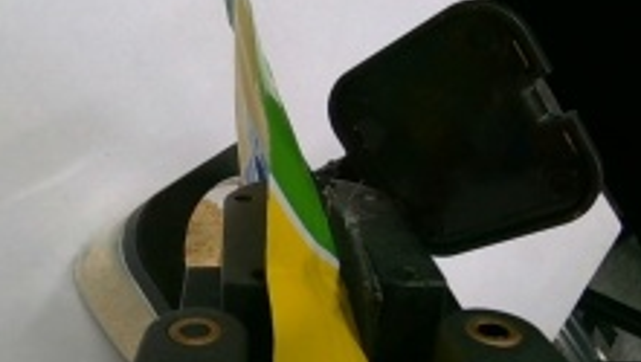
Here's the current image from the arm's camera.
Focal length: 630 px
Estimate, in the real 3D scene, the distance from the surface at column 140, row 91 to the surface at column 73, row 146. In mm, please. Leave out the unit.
43
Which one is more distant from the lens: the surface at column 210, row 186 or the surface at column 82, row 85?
surface at column 82, row 85
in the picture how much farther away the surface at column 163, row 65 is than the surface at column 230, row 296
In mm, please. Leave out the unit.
211
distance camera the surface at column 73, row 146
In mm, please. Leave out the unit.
261
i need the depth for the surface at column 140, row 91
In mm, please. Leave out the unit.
286
